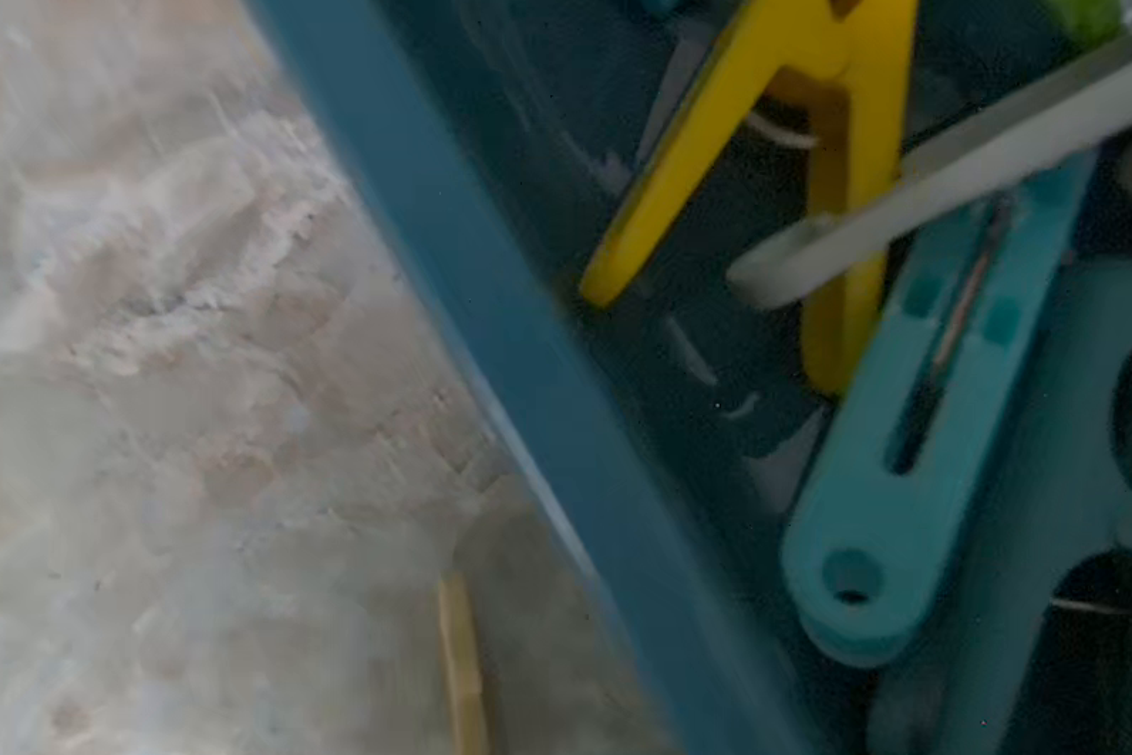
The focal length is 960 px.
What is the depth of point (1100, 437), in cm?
9.9
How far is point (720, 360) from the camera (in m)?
0.111
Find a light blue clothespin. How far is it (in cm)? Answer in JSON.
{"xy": [872, 533], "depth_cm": 9.3}
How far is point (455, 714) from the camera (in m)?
0.115
